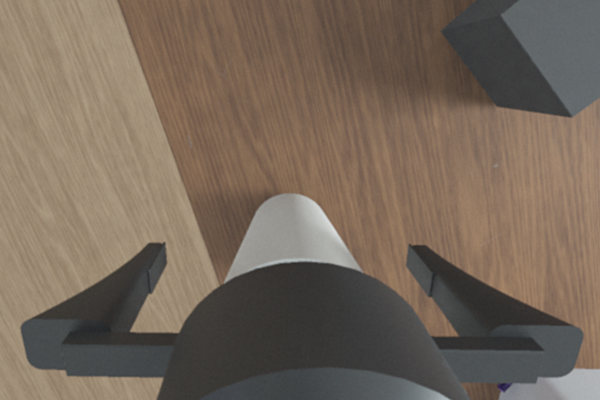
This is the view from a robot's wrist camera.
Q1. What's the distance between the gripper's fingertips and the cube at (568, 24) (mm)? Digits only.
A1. 152

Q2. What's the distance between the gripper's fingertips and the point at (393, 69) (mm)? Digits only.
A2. 132

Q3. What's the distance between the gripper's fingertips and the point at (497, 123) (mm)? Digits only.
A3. 161

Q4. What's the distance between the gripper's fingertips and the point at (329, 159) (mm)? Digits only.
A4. 93

